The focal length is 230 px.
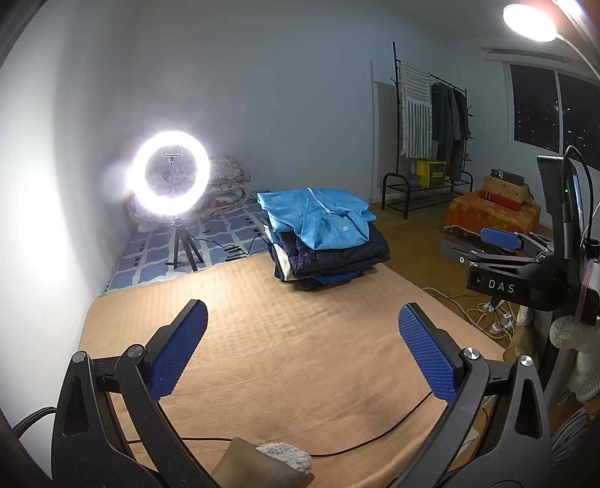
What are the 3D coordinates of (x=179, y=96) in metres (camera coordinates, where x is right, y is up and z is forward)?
(-0.847, 0.987, 1.224)

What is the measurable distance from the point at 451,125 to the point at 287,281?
226.4cm

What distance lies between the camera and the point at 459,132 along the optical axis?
1.760 m

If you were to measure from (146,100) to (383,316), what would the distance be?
179.6cm

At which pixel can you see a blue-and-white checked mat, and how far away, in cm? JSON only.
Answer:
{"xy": [225, 236], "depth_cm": 101.7}

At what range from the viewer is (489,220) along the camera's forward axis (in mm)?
1269

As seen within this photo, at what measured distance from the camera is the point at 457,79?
2023mm

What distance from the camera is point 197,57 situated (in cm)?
115.2

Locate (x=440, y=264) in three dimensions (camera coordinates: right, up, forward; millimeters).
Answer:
(888, -166, 1282)

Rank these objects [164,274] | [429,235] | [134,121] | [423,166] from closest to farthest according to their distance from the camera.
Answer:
[164,274], [134,121], [429,235], [423,166]

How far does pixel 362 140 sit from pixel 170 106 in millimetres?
1741

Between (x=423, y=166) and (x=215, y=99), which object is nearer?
(x=215, y=99)

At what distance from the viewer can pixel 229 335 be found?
1.570 feet

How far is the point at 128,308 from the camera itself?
1.739ft

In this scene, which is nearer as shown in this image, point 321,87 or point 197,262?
point 197,262

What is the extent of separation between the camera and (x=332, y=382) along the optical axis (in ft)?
1.199

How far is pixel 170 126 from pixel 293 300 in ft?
4.808

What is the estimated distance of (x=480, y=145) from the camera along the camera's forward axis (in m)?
2.140
